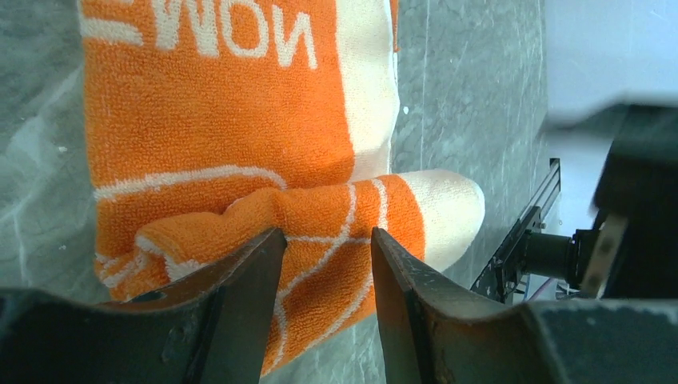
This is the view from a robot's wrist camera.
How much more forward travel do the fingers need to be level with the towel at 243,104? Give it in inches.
1.6 in
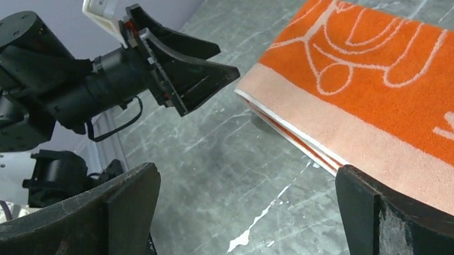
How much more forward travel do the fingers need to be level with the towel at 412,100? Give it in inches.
5.9 in
